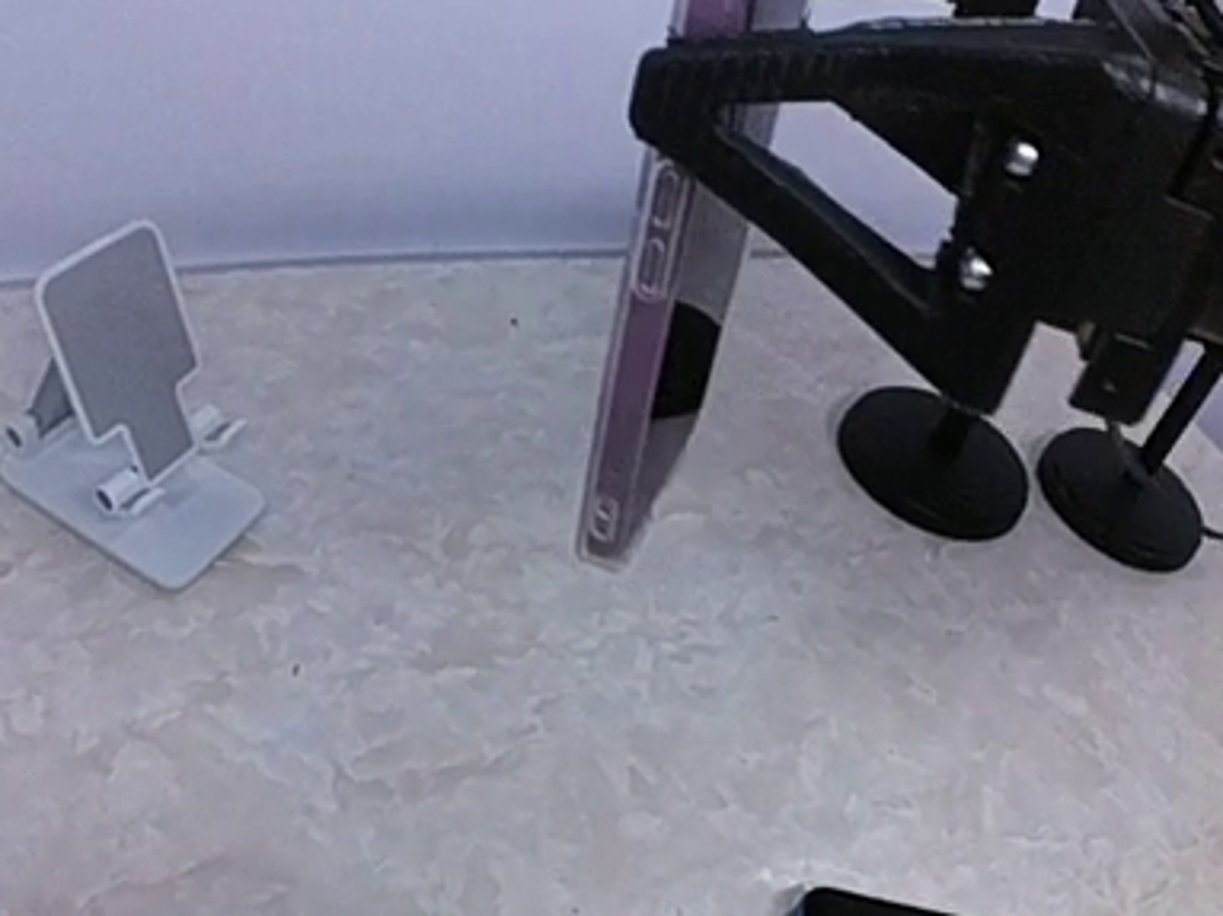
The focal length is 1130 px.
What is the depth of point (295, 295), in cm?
56.4
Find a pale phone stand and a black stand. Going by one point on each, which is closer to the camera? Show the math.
Pale phone stand: at (113, 448), depth ~ 39.3 cm
Black stand: at (927, 461), depth ~ 60.7 cm
Depths: 39.3 < 60.7
Closer: pale phone stand
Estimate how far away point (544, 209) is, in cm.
67.6
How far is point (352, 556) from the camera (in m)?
0.449
